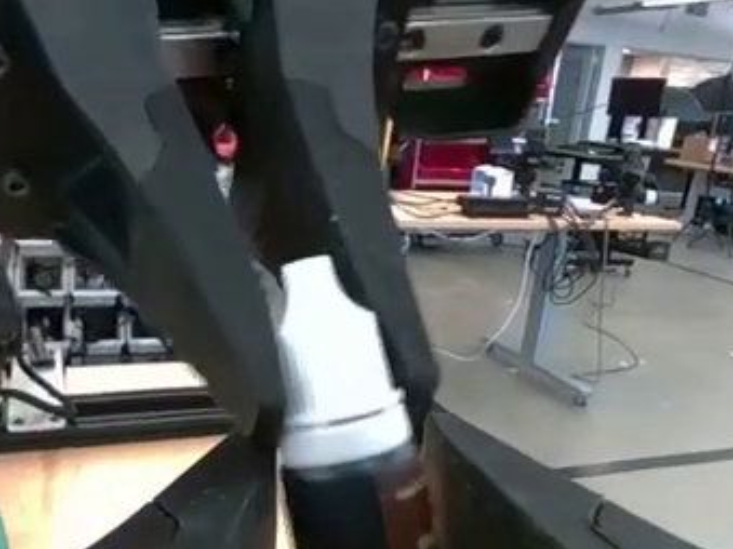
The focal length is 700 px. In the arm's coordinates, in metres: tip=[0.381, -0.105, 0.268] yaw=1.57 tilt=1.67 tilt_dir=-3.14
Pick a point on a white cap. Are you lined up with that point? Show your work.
White cap: at (347, 413)
Spot straight below the gripper: (347, 439)
Error right in the picture ≈ -0.003 m
Error up in the picture ≈ -0.019 m (as if seen from straight overhead; perspective puts the point's pixel above the landing spot)
Picture right, in the arm's axes = (cos(yaw), sin(yaw)) = (cos(1.57), sin(1.57)) = (0.001, 1.000)
Picture up, in the arm's axes = (-sin(yaw), cos(yaw)) = (-1.000, 0.001)
Move = error right · picture right + error up · picture up = -0.003 · (0.001, 1.000) + (-0.019) · (-1.000, 0.001) = (0.019, -0.003) m
New position = tip + move = (0.381, -0.105) + (0.019, -0.003) = (0.400, -0.108) m
Distance to move = √(0.019² + (-0.003)²) = 0.019 m
Lined up (within 0.02 m)? 0.019 < 0.02, so yes
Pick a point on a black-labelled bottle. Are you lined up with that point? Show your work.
Black-labelled bottle: at (351, 457)
Spot straight below the gripper: (347, 439)
Error right in the picture ≈ -0.002 m
Error up in the picture ≈ -0.021 m
Picture right, in the arm's axes = (cos(yaw), sin(yaw)) = (cos(1.57), sin(1.57)) = (0.001, 1.000)
Picture up, in the arm's axes = (-sin(yaw), cos(yaw)) = (-1.000, 0.001)
Move = error right · picture right + error up · picture up = -0.002 · (0.001, 1.000) + (-0.021) · (-1.000, 0.001) = (0.021, -0.002) m
New position = tip + move = (0.381, -0.105) + (0.021, -0.002) = (0.402, -0.107) m
Distance to move = √(0.021² + (-0.002)²) = 0.021 m
Lined up (within 0.02 m)? 0.021 ≥ 0.02, so no
